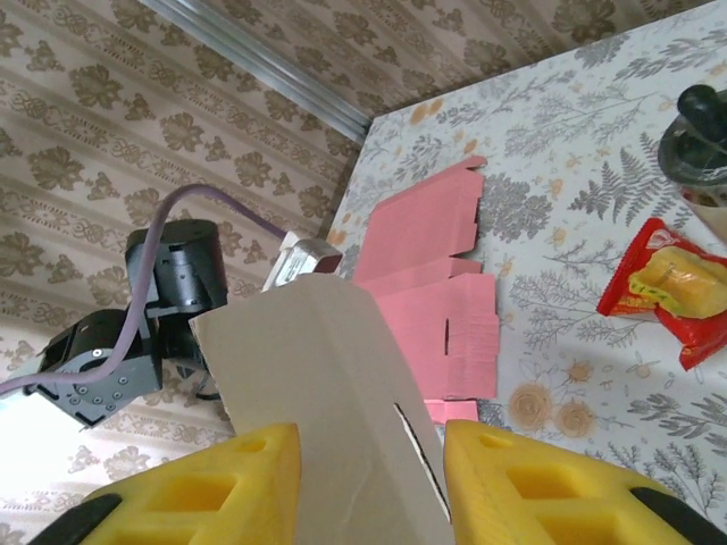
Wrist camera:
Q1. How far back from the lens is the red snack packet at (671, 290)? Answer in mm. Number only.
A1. 297

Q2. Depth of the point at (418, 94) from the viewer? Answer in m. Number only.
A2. 0.746

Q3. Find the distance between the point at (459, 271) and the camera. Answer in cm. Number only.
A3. 48.7

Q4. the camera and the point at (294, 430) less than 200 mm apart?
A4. yes

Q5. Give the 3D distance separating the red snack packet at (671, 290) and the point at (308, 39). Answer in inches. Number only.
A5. 25.2

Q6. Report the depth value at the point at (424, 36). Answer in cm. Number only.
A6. 60.5

